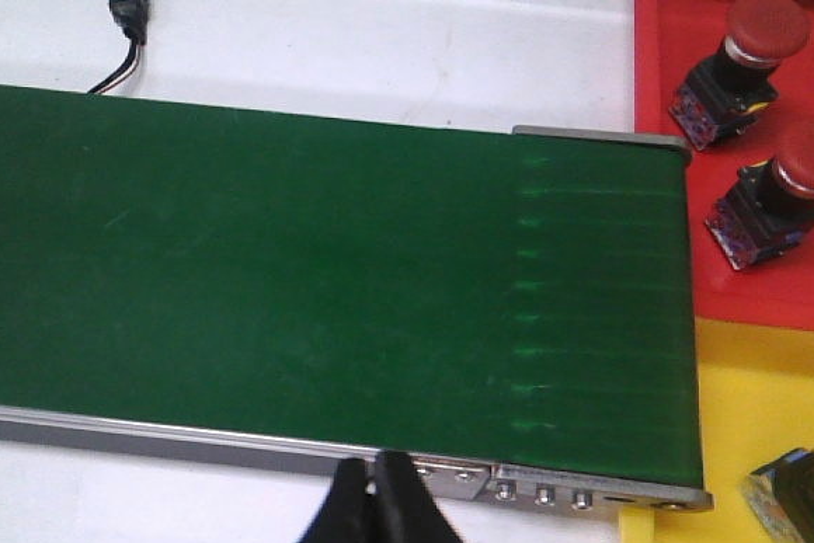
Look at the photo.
how far do I still have to push forward to be even with the red tray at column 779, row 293
[inches] Reply in plain English. Answer: The forward offset of the red tray from the gripper's fingertips along the gripper's axis is 9 inches.
how far is the hand from the red mushroom-head button at column 771, row 28 at the finger tips
[inches] Reply in plain English. Answer: The separation between the fingertips and the red mushroom-head button at column 771, row 28 measures 12 inches.
The gripper needs to line up with the red tray; what side-to-side move does that take? [inches] Reply in plain English. Answer: For the fingers to line up with the red tray, the hand should shift 8 inches to the right.
